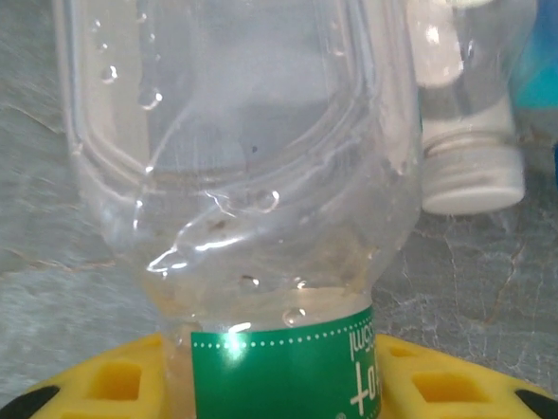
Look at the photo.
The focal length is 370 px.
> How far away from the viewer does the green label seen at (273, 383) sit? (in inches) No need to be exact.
~2in
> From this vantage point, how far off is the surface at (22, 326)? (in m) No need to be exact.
~0.20m
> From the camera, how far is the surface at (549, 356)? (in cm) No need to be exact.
~16cm
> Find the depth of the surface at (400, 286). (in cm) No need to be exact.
~17cm
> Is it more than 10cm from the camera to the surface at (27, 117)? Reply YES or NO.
YES
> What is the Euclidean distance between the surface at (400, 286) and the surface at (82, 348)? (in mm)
~166mm
